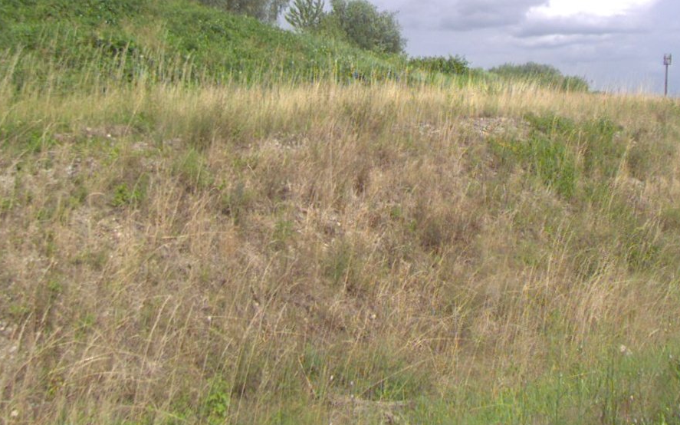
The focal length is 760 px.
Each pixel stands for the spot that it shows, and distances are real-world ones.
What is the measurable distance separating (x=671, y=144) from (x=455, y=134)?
6810 mm

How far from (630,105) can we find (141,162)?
46.0 ft

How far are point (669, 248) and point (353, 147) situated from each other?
4629 millimetres

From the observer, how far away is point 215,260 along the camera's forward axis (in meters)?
6.50

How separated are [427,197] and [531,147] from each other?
3053 millimetres

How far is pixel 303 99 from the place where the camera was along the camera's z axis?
10.4m

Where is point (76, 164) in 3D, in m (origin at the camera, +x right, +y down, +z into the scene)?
(-2.42, -0.43, 6.96)

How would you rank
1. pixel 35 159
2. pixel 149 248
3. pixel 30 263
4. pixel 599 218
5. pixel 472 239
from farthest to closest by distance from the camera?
pixel 599 218
pixel 472 239
pixel 35 159
pixel 149 248
pixel 30 263

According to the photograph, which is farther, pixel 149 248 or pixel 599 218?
pixel 599 218

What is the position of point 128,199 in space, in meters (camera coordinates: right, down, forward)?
(-1.85, -0.12, 6.69)

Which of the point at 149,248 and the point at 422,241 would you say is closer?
the point at 149,248

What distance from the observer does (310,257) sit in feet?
22.4

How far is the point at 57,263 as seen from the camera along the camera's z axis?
572 cm

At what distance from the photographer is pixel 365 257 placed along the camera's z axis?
7.36 meters

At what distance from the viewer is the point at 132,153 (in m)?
7.06

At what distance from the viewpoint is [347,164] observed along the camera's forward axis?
28.6 feet

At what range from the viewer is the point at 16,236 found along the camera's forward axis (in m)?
5.79

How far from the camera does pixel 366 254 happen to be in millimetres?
7592

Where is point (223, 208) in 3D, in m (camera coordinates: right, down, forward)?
(-1.09, -0.04, 7.15)

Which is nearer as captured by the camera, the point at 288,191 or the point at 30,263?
the point at 30,263

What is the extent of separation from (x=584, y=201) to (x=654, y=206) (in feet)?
5.78

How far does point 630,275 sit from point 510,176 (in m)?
2.02

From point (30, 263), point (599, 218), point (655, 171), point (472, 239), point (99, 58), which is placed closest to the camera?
point (30, 263)
